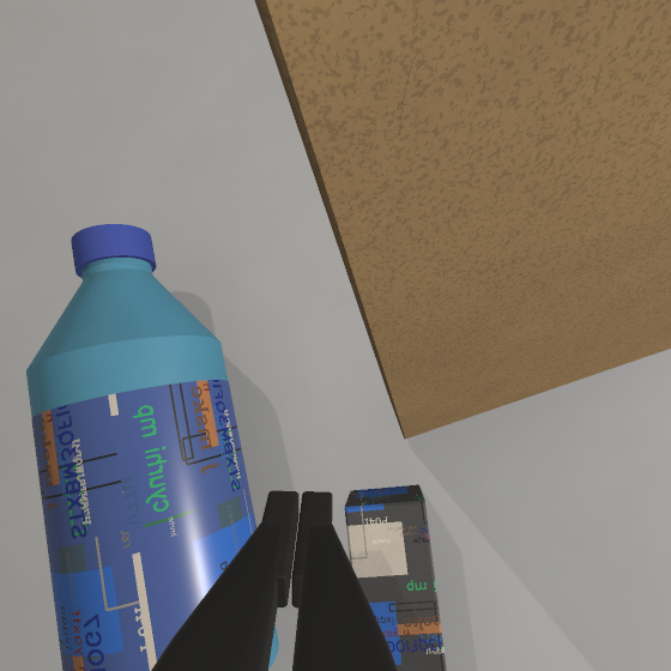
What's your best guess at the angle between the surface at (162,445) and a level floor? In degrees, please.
38

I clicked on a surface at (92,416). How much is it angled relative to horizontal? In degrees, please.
7

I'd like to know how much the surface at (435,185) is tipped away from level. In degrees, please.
72

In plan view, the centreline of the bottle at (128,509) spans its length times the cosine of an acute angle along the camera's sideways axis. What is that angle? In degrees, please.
77

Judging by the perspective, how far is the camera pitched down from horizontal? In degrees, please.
80

